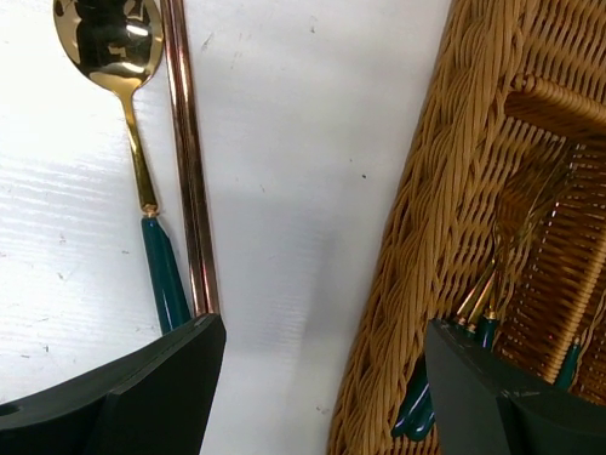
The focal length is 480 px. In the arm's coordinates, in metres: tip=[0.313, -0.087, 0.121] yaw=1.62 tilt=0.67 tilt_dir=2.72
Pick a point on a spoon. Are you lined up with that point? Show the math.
Spoon: pixel (106, 17)
Where the gripper would land if it went straight down: (257, 247)
Gap right in the picture: about -0.057 m
Gap up in the picture: about 0.099 m
Picture right, in the arm's axes = (cos(yaw), sin(yaw)) = (cos(1.62), sin(1.62)) = (-0.049, 0.999)
Picture up, in the arm's axes = (-sin(yaw), cos(yaw)) = (-0.999, -0.049)
Move = gap right * picture right + gap up * picture up = -0.057 * (-0.049, 0.999) + 0.099 * (-0.999, -0.049) = (-0.096, -0.062) m
New position = tip + move = (0.313, -0.087) + (-0.096, -0.062) = (0.217, -0.149) m
Distance to move = sqrt((-0.096)^2 + (-0.062)^2) = 0.114 m
Lined up (within 0.02 m)? 0.114 >= 0.02, so no
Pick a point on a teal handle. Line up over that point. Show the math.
Teal handle: pixel (173, 312)
Where the gripper would land if it went straight down: (257, 247)
Gap right in the picture: about -0.043 m
Gap up in the picture: about -0.028 m
Picture right, in the arm's axes = (cos(yaw), sin(yaw)) = (cos(1.62), sin(1.62)) = (-0.049, 0.999)
Picture up, in the arm's axes = (-sin(yaw), cos(yaw)) = (-0.999, -0.049)
Move = gap right * picture right + gap up * picture up = -0.043 * (-0.049, 0.999) + (-0.028) * (-0.999, -0.049) = (0.030, -0.042) m
New position = tip + move = (0.313, -0.087) + (0.030, -0.042) = (0.343, -0.129) m
Distance to move = sqrt(0.030^2 + (-0.042)^2) = 0.052 m
Lined up to begin with (within 0.02 m)? 0.052 >= 0.02, so no
